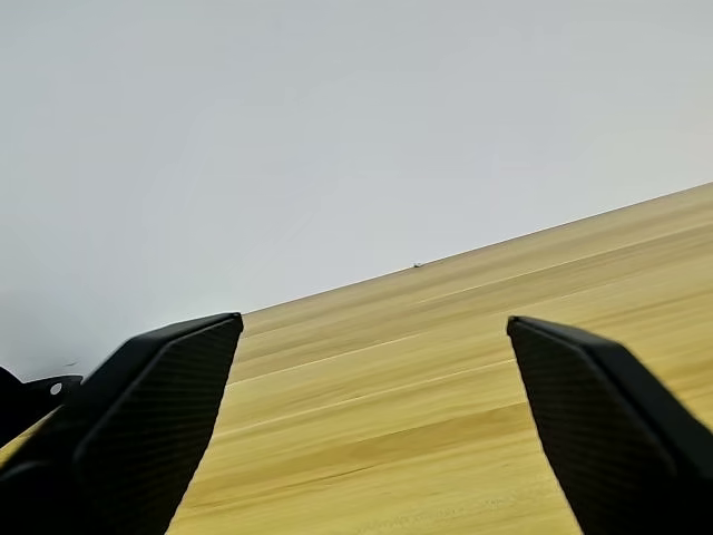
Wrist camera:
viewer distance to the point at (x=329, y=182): 67 cm
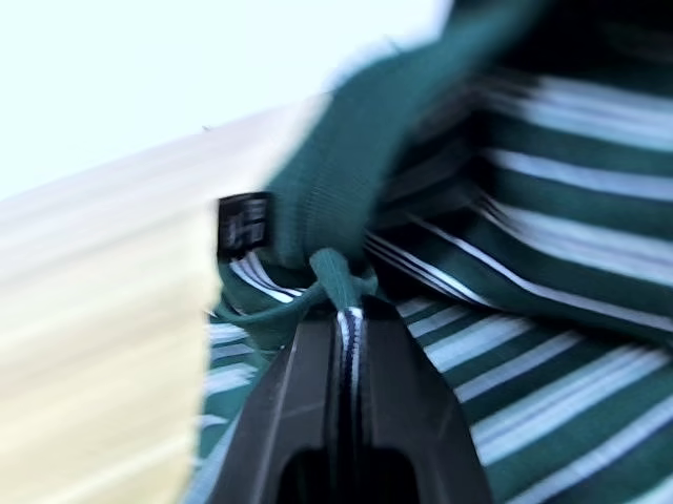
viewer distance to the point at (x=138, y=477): 12 cm
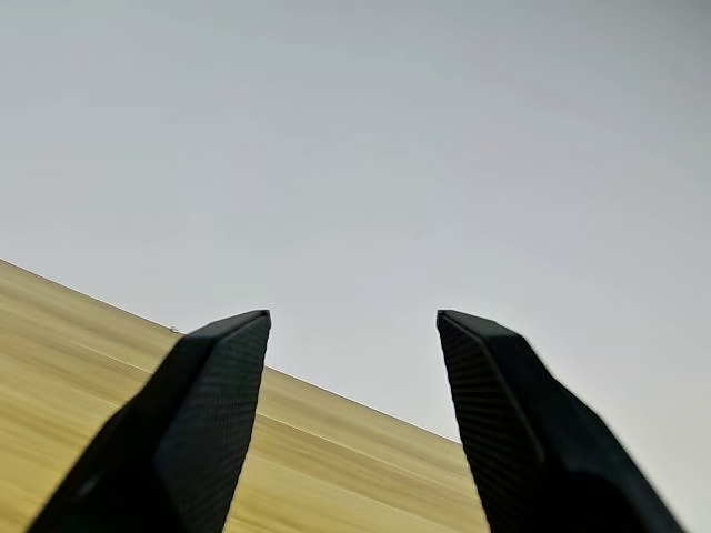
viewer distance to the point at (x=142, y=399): 6 cm
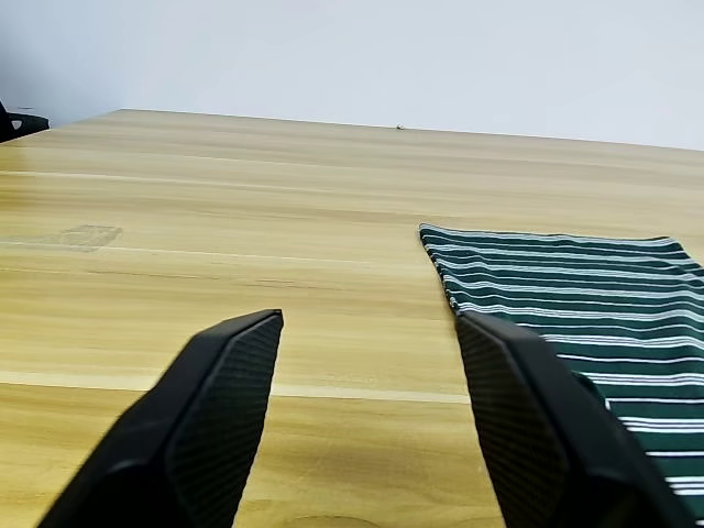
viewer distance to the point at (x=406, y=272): 31 cm
